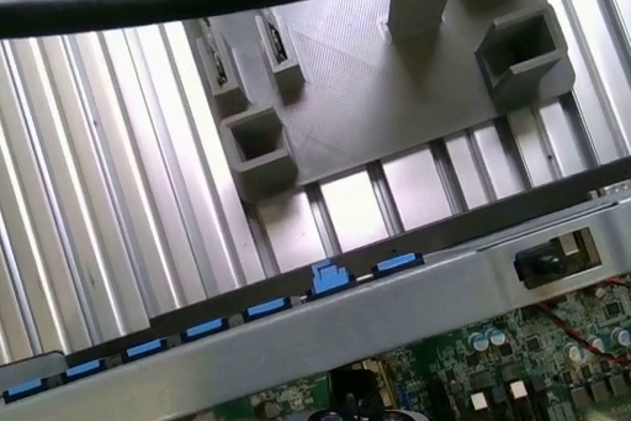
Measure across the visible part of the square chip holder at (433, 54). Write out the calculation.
Real size ≈ 19.4 cm
Opposite edges: (213, 114), (549, 7)
Size in the image = √((549 - 213)² + (114 - 7)²) = 353 px
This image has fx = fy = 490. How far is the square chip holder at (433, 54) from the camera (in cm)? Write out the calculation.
Distance from the camera = focal length · real size / size in the image = 490 · 19.4 / 353 = 26.9 cm
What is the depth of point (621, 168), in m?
0.261
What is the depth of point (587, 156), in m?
0.283
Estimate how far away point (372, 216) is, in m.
0.292
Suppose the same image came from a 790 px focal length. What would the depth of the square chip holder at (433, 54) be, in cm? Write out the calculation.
Distance from the camera = focal length · real size / size in the image = 790 · 19.4 / 353 = 43.4 cm
